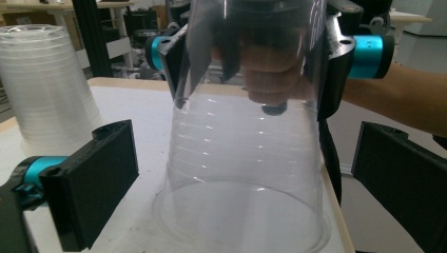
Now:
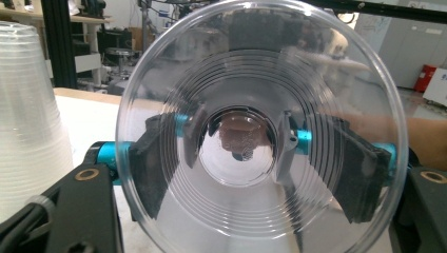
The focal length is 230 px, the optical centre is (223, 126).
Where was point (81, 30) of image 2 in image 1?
[109, 15]
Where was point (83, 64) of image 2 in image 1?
[115, 50]
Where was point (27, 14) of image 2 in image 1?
[60, 6]
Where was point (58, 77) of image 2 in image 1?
[94, 66]
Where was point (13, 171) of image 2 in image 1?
hidden
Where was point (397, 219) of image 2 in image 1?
on the gripper
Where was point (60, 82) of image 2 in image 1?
[97, 71]
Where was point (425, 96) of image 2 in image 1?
out of view
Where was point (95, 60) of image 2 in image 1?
[125, 44]
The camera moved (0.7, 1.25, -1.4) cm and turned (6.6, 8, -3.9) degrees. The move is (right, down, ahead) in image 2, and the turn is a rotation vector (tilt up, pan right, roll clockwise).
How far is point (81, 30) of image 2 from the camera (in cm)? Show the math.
Same point in image 1: (109, 15)
Lens distortion: small
Without the rotation = (109, 15) rotated by (-6.6, -8, 3.9) degrees = (81, 30)
Parallax in x = 81 - 81 = 0 px, too small to triangulate
Depth ~ 276.9 cm
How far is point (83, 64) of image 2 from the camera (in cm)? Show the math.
Same point in image 1: (115, 50)
Lens distortion: small
Without the rotation = (115, 50) rotated by (-6.6, -8, 3.9) degrees = (82, 65)
Parallax in x = 82 - 83 = -1 px, too small to triangulate
Depth ~ 259.2 cm
